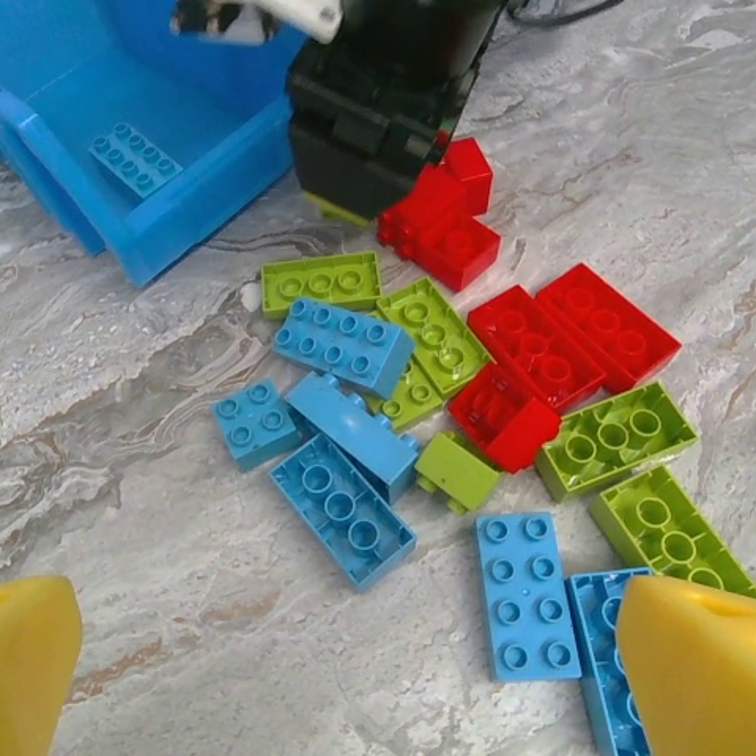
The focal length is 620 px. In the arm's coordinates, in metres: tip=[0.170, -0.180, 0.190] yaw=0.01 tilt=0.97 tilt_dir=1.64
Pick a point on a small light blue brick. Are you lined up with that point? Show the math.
Small light blue brick: at (364, 350)
Spot straight below the gripper: (389, 686)
Error right in the picture ≈ -0.006 m
Error up in the picture ≈ 0.137 m
Picture right, in the arm's axes = (cos(yaw), sin(yaw)) = (cos(0.01), sin(0.01)) = (1.000, 0.010)
Picture up, in the arm's axes = (-sin(yaw), cos(yaw)) = (-0.010, 1.000)
Move = error right × picture right + error up × picture up = -0.006 × (1.000, 0.010) + 0.137 × (-0.010, 1.000) = (-0.007, 0.137) m
Target = tip + move = (0.170, -0.180) + (-0.007, 0.137) = (0.163, -0.043) m
Distance to move = √((-0.007)² + 0.137²) = 0.137 m
Lined up (within 0.02 m)? 0.137 ≥ 0.02, so no
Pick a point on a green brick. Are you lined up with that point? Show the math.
Green brick: at (637, 426)
Spot straight below the gripper: (389, 686)
Error right in the picture ≈ 0.116 m
Error up in the picture ≈ 0.105 m
Picture right, in the arm's axes = (cos(yaw), sin(yaw)) = (cos(0.01), sin(0.01)) = (1.000, 0.010)
Picture up, in the arm's axes = (-sin(yaw), cos(yaw)) = (-0.010, 1.000)
Move = error right × picture right + error up × picture up = 0.116 × (1.000, 0.010) + 0.105 × (-0.010, 1.000) = (0.115, 0.106) m
Target = tip + move = (0.170, -0.180) + (0.115, 0.106) = (0.285, -0.074) m
Distance to move = √(0.115² + 0.106²) = 0.156 m
Lined up (within 0.02 m)? 0.156 ≥ 0.02, so no
